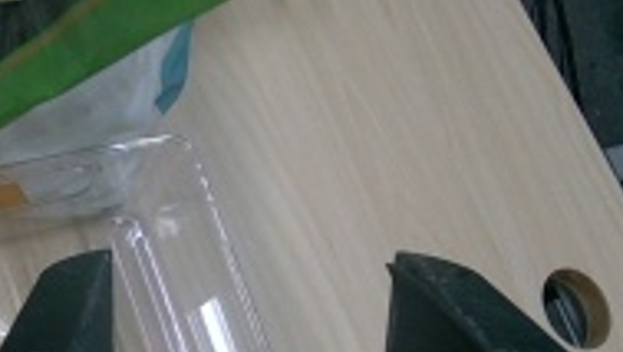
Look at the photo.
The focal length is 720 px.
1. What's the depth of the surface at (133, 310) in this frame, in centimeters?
32.3 centimeters
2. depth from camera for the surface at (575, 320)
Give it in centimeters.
44.3 centimeters
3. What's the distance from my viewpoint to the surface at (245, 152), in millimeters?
387 millimeters
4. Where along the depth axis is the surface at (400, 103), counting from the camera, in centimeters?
45.0 centimeters
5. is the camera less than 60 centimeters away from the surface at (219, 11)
Yes
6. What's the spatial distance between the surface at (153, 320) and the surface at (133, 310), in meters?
0.010 meters
